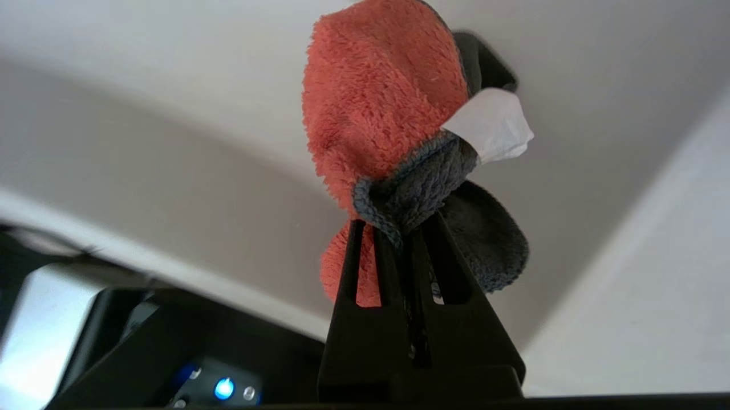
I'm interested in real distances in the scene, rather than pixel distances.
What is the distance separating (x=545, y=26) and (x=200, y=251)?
0.266 m

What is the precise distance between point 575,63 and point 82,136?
0.349 m

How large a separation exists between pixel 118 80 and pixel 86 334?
21.5 cm

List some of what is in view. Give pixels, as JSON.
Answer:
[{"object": "towel", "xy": [388, 109]}]

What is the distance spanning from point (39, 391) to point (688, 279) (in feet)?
1.665

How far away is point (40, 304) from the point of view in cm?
30.4

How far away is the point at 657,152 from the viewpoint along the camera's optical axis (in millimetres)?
170

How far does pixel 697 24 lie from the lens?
0.552 feet

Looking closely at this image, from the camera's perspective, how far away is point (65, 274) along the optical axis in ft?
1.015

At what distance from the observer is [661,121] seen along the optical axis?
0.172 meters

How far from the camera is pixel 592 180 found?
0.656 ft

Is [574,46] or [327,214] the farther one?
[327,214]

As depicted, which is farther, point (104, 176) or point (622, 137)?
point (104, 176)

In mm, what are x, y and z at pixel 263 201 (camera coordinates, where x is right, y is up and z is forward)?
(-83, 4, 296)

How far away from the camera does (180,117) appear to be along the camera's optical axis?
30.9cm

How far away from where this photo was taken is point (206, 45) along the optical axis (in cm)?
28.5

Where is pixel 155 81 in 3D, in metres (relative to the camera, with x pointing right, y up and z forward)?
(-0.175, 0.104, 0.301)
